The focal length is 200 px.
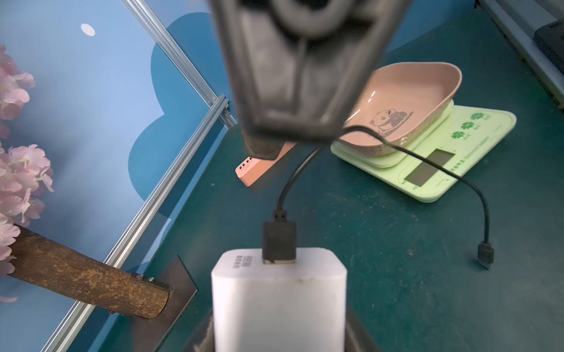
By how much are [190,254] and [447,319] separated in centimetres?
40.6

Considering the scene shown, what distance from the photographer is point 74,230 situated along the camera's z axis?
0.40 metres

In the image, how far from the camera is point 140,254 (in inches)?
18.58

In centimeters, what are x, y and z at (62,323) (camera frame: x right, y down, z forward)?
(-38.4, 22.0, 34.8)

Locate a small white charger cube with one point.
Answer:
(279,298)

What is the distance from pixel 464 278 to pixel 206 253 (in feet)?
1.21

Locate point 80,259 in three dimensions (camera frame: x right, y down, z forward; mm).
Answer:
(-286, 92, 285)

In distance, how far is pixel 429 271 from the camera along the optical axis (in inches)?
7.45

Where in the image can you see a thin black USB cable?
[279, 239]

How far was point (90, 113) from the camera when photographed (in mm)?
440

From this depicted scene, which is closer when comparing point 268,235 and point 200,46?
point 268,235

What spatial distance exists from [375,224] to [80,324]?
0.52m

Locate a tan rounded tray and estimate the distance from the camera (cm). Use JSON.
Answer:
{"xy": [406, 100], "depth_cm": 27.7}

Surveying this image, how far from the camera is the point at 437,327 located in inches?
6.49

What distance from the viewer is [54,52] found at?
1.319ft

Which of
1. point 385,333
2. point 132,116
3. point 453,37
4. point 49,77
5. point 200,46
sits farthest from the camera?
point 200,46

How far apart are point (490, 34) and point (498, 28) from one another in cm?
1.3

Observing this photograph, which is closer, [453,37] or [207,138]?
[453,37]

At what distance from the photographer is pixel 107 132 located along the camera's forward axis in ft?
1.53

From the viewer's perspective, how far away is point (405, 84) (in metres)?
0.28
